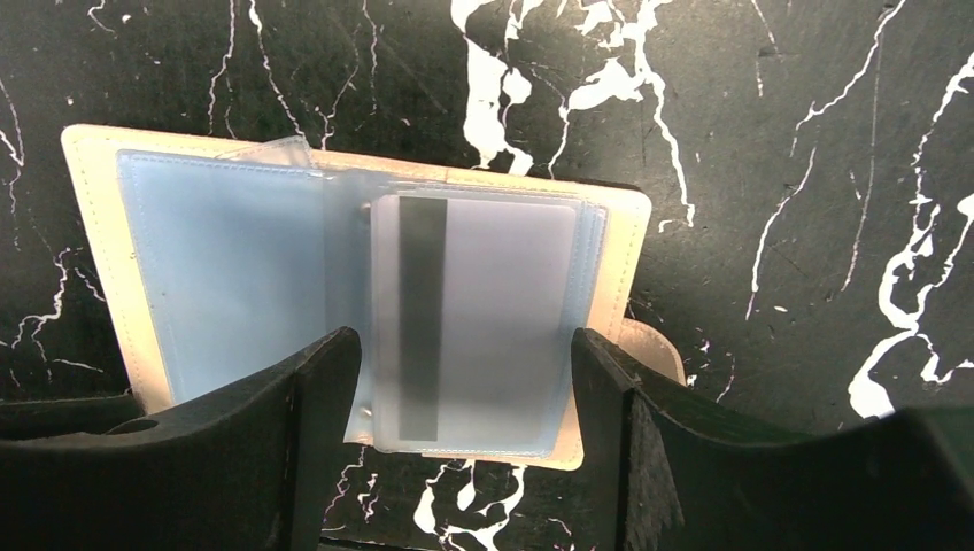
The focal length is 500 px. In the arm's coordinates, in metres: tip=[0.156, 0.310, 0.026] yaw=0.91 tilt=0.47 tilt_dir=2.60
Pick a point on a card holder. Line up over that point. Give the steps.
Card holder: pixel (218, 276)
Spot straight below the gripper: (463, 327)
Gap right in the image ≈ -0.075 m
Gap up in the image ≈ 0.018 m
Image right, in the arm's axes = (cos(yaw), sin(yaw)) = (cos(0.91), sin(0.91)) = (0.614, 0.790)
Image up, in the arm's axes = (-sin(yaw), cos(yaw)) = (-0.790, 0.614)
Move = gap right × image right + gap up × image up = -0.075 × (0.614, 0.790) + 0.018 × (-0.790, 0.614) = (-0.060, -0.048) m
Goal = tip + move = (0.156, 0.310) + (-0.060, -0.048) = (0.096, 0.262) m
Distance to move = √((-0.060)² + (-0.048)²) = 0.077 m
Lined up before moving (within 0.02 m)? 0.077 ≥ 0.02, so no
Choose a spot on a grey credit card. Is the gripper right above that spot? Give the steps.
Grey credit card: pixel (505, 287)
Spot straight below the gripper: (463, 327)
Gap right in the image ≈ 0.013 m
Gap up in the image ≈ 0.014 m
Image right, in the arm's axes = (cos(yaw), sin(yaw)) = (cos(0.91), sin(0.91)) = (0.614, 0.790)
Image up, in the arm's axes = (-sin(yaw), cos(yaw)) = (-0.790, 0.614)
Move = gap right × image right + gap up × image up = 0.013 × (0.614, 0.790) + 0.014 × (-0.790, 0.614) = (-0.003, 0.019) m
Goal = tip + move = (0.156, 0.310) + (-0.003, 0.019) = (0.153, 0.329) m
Distance to move = √((-0.003)² + 0.019²) = 0.019 m
Lined up (within 0.02 m)? 0.019 < 0.02, so yes
